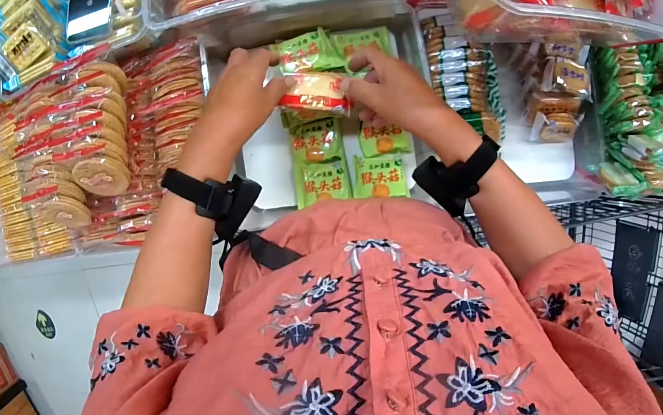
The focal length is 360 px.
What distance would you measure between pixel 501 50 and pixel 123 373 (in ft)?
2.15

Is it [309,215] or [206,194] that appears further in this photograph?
[309,215]

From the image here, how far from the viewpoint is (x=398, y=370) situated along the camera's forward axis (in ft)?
0.54

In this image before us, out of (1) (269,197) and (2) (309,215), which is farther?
(1) (269,197)

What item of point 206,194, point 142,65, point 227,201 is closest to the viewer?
point 206,194

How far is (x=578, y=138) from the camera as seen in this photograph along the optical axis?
54.9cm

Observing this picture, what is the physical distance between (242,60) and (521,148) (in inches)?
17.49

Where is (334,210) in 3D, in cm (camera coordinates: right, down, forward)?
(0.3, 0.3, 36.2)

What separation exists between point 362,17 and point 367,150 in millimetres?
210

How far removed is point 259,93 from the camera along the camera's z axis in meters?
0.36

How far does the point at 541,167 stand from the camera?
0.53 meters

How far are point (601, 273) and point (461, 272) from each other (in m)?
0.16

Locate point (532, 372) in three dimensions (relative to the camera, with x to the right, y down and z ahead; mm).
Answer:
(110, 84, 155)

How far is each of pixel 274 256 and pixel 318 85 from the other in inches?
8.61

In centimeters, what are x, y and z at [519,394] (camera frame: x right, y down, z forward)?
(9.7, 9.0, 14.3)

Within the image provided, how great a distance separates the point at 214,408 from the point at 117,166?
0.36 m

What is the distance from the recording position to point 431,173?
389mm

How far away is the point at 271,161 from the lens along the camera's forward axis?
1.780 ft

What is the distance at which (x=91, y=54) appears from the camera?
0.34 meters

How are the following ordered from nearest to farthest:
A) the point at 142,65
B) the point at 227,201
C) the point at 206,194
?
the point at 206,194, the point at 227,201, the point at 142,65

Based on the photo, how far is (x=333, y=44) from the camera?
1.625ft

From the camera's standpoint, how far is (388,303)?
8.24 inches
